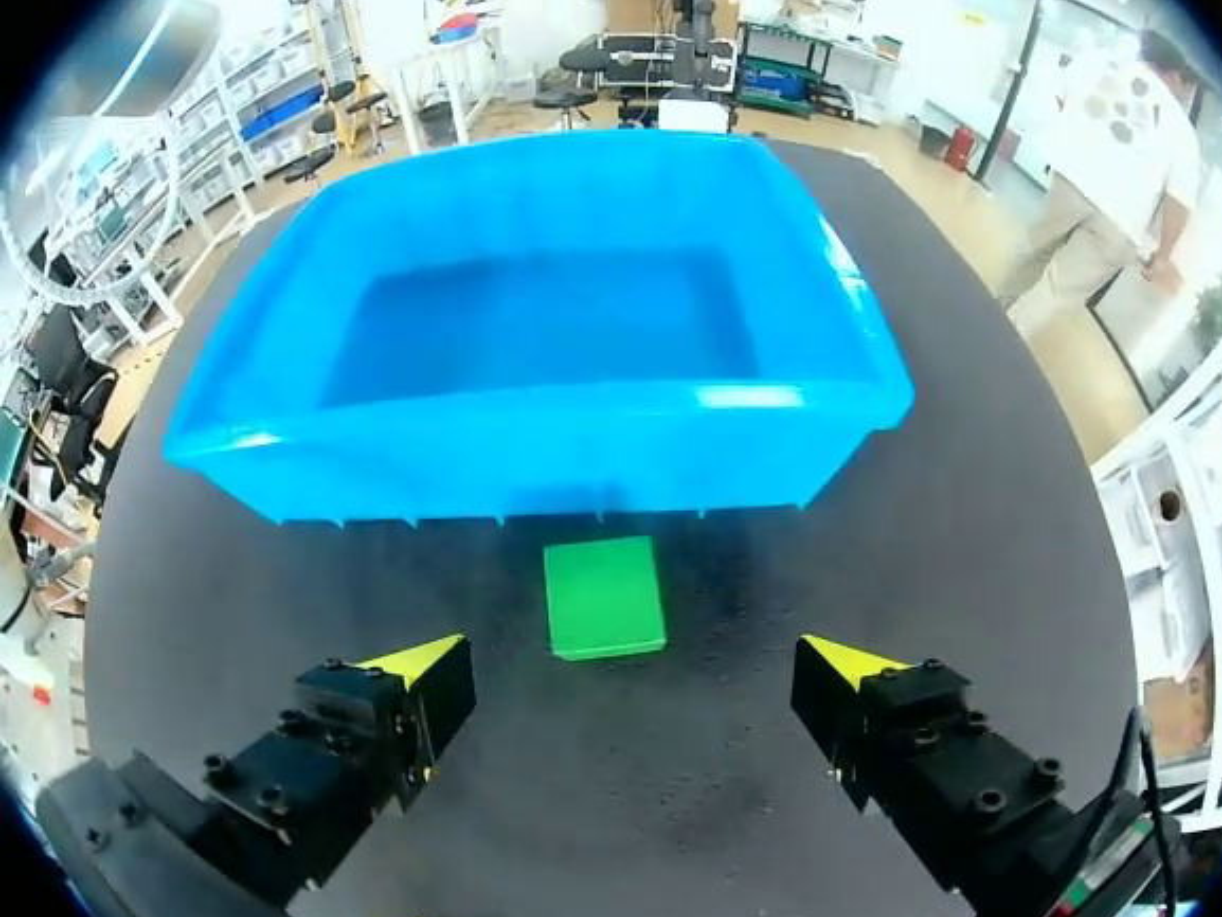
**Question:** Looking at the picture, what's the actual width of the green cube at pixel column 604, row 598, in centimetres? Roughly is fine. Number only.
**Answer:** 3

**Question:** I want to know how far the green cube at pixel column 604, row 598 is from the camera. [centimetres] Roughly is fine. Number only.
**Answer:** 12

